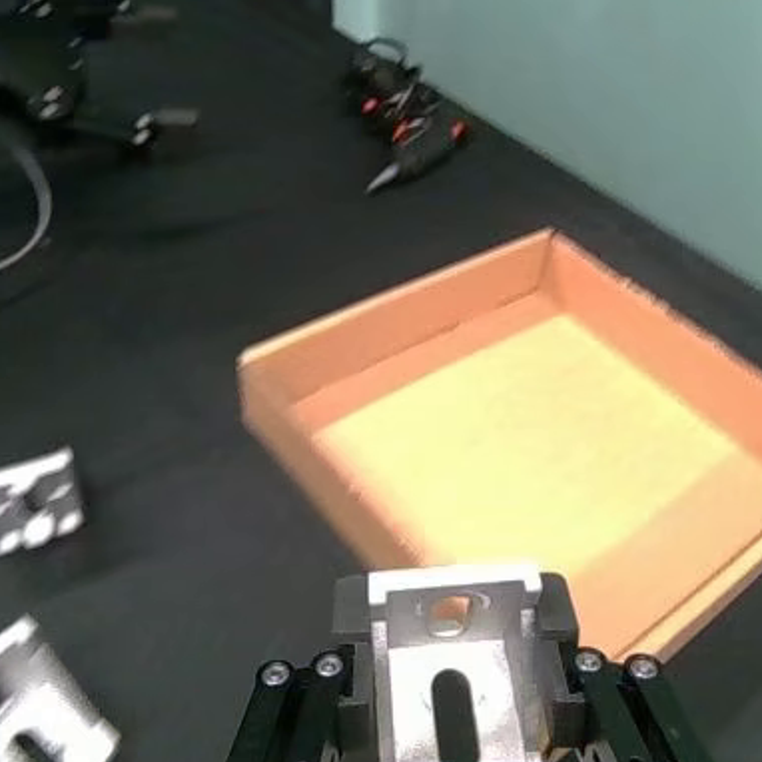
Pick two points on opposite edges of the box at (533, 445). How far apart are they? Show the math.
True size ≈ 20.5 cm
Endpoints: (338, 313), (741, 587)
Apparent size = √((741 − 338)² + (587 − 313)²) = 487 px
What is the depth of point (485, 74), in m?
1.020
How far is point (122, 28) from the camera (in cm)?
42.0
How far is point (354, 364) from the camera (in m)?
0.396
